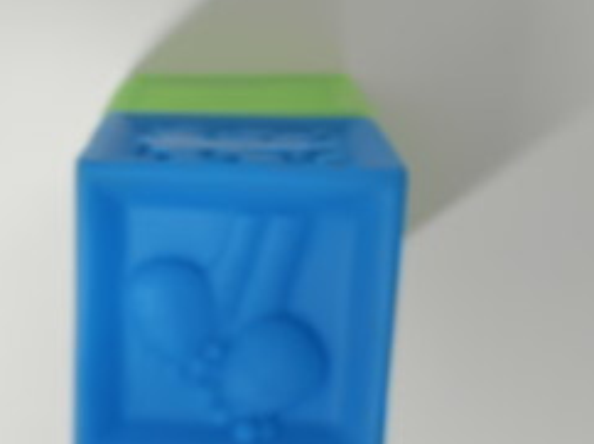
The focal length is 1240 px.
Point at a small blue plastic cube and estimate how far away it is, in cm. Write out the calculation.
Position in the image: (239, 239)
Edges: (80, 290), (394, 295)
Apparent size = √((394 − 80)² + (295 − 290)²) = 314 px
Actual size ≈ 5.1 cm
Distance = focal length × actual size / apparent size = 1240 × 5.1 / 314 = 20.1 cm
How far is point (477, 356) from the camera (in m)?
0.318
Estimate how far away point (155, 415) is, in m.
0.209
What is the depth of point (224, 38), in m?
0.295
